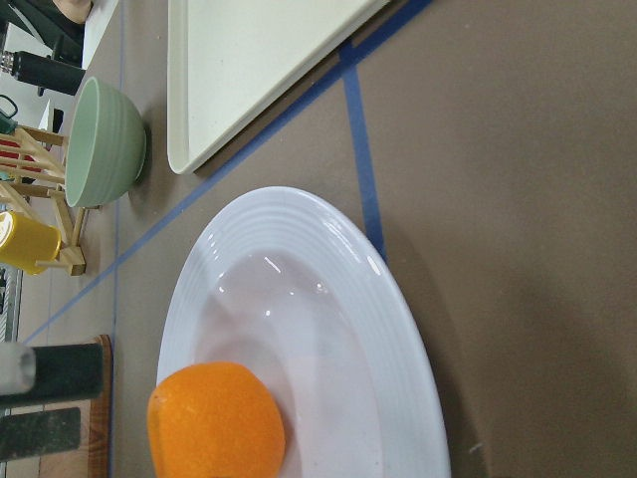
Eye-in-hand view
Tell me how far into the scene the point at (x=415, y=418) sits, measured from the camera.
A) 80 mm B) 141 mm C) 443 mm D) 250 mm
B
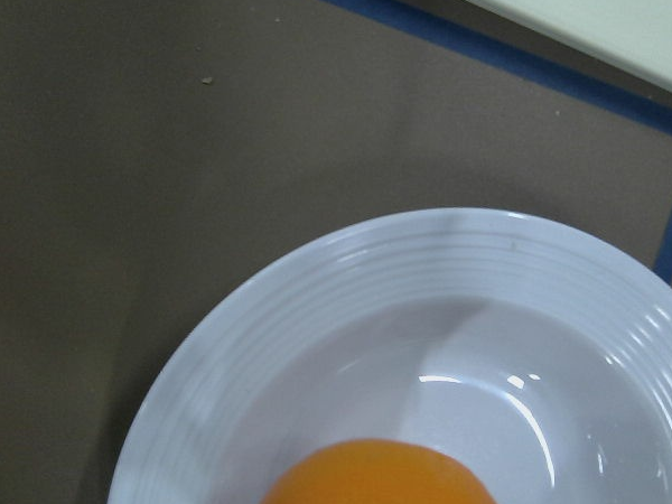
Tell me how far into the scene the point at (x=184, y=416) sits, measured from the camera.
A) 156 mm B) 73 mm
A
